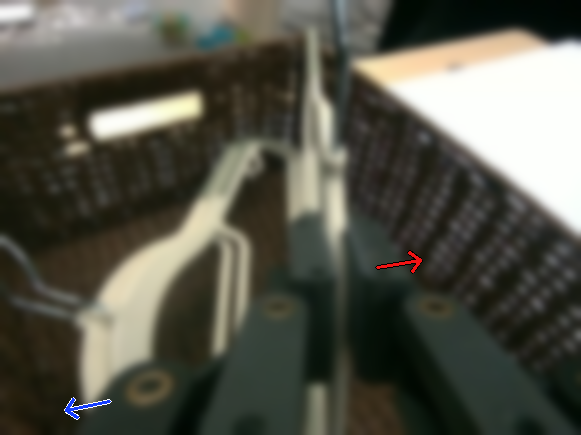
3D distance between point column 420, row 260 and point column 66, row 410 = 24.7 centimetres
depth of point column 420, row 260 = 29.1 centimetres
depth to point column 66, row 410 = 22.7 centimetres
